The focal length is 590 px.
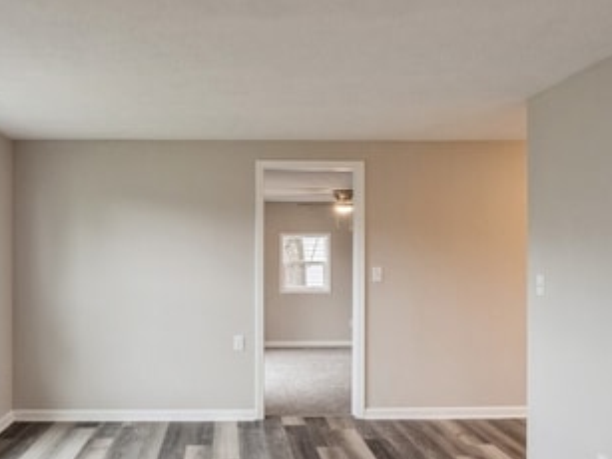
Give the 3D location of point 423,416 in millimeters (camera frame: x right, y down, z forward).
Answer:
(948, 1551, 5076)

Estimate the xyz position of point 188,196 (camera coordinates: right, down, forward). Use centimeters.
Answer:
(-100, -28, 486)

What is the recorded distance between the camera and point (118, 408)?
4.74 metres

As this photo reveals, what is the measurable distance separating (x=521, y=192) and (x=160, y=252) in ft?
10.1

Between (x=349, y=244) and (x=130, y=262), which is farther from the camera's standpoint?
(x=349, y=244)

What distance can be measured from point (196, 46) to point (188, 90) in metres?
0.76

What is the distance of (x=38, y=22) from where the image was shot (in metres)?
2.23

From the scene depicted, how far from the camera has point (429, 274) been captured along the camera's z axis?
5.12 meters

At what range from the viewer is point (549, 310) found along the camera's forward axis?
11.8 ft

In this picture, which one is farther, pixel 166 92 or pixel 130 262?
pixel 130 262

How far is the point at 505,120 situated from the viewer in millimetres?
4412

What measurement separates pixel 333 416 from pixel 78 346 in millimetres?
2239

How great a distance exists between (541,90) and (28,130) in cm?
356

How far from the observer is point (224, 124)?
4300 millimetres

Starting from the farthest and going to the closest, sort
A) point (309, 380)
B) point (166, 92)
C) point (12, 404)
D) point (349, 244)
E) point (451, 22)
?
point (349, 244) → point (309, 380) → point (12, 404) → point (166, 92) → point (451, 22)

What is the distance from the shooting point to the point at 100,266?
4.75 metres

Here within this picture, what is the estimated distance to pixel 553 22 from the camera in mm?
2511

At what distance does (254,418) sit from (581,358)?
2.62 m

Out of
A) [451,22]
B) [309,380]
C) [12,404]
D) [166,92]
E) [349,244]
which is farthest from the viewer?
[349,244]

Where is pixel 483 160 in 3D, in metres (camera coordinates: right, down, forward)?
(1.47, -0.58, 5.21)

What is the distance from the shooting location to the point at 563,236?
11.4 ft

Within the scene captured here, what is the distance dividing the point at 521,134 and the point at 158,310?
3282 mm

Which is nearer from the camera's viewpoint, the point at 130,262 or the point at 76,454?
the point at 76,454
